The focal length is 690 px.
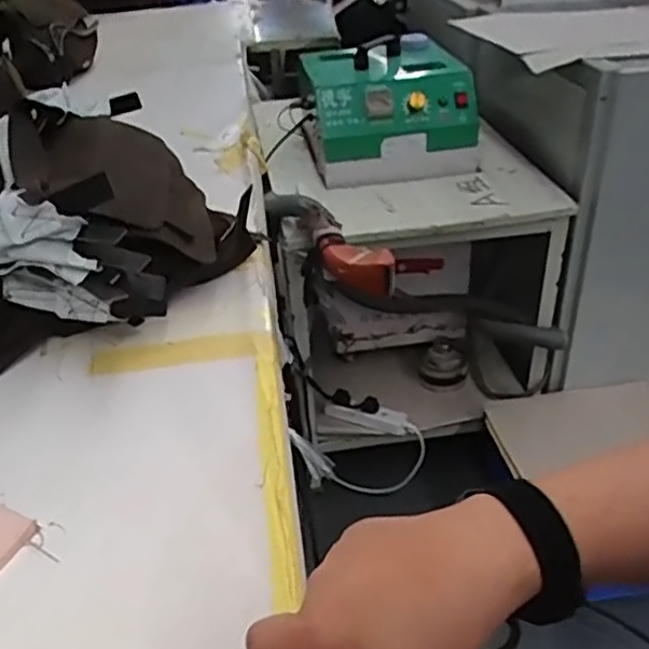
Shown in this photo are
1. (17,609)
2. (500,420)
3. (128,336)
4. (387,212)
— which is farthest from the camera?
(500,420)

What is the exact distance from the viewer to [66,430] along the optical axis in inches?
22.87

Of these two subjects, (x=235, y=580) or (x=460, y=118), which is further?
(x=460, y=118)

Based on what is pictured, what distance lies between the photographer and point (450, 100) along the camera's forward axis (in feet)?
4.118

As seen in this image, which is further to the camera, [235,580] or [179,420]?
[179,420]

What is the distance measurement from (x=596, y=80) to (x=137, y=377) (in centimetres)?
93.6

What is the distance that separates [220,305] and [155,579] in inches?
13.23

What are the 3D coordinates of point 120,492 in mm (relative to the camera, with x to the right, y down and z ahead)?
(-156, 128, 529)

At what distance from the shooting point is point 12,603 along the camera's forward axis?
0.448 meters

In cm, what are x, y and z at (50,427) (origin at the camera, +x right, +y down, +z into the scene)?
(-23.0, 8.6, 58.3)

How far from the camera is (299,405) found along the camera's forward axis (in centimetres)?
133.4

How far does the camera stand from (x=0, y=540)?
18.95 inches

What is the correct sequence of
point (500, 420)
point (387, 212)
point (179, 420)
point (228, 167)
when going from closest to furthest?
point (179, 420), point (228, 167), point (387, 212), point (500, 420)

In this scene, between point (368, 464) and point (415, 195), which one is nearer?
point (415, 195)

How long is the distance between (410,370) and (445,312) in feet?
0.518

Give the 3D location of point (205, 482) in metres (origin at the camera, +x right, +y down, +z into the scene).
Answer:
(-0.091, 0.121, 0.530)

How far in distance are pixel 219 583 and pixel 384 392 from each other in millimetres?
1113

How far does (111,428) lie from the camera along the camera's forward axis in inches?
22.91

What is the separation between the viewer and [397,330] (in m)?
1.500

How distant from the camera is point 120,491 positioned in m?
0.530

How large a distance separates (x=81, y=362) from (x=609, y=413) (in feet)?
3.645

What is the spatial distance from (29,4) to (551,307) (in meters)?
1.227

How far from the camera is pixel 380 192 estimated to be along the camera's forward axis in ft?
4.145
